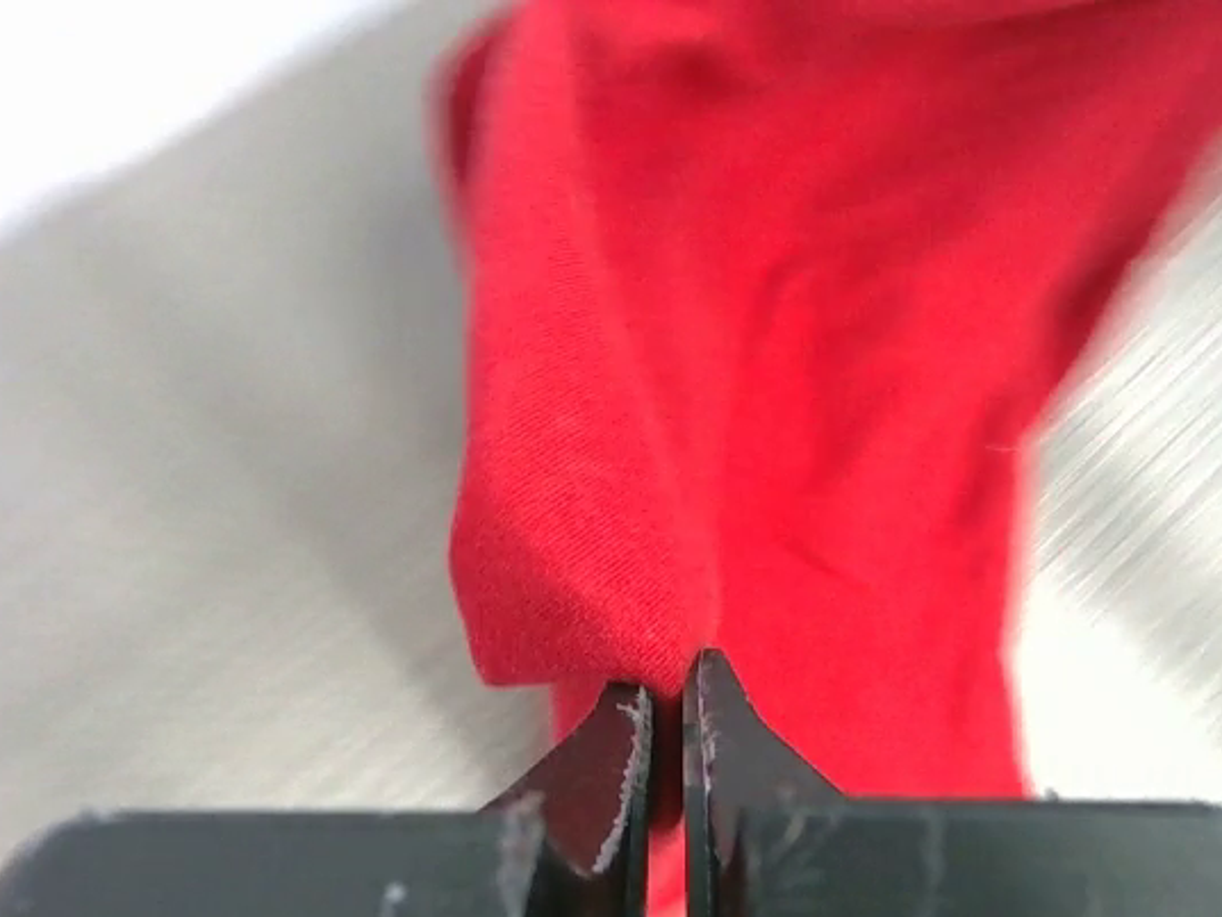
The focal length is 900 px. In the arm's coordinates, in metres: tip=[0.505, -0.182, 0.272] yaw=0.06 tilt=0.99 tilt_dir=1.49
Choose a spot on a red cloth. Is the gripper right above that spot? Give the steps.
Red cloth: pixel (802, 249)
Where the gripper would land: (563, 649)
Error right in the picture ≈ 0.078 m
Error up in the picture ≈ 0.145 m
Picture right, in the arm's axes = (cos(yaw), sin(yaw)) = (cos(0.06), sin(0.06)) = (0.998, 0.060)
Picture up, in the arm's axes = (-sin(yaw), cos(yaw)) = (-0.060, 0.998)
Move = error right * picture right + error up * picture up = 0.078 * (0.998, 0.060) + 0.145 * (-0.060, 0.998) = (0.069, 0.149) m
Target = tip + move = (0.505, -0.182) + (0.069, 0.149) = (0.574, -0.033) m
Length of the move = sqrt(0.069^2 + 0.149^2) = 0.164 m
Lined up (within 0.02 m)? 0.164 >= 0.02, so no
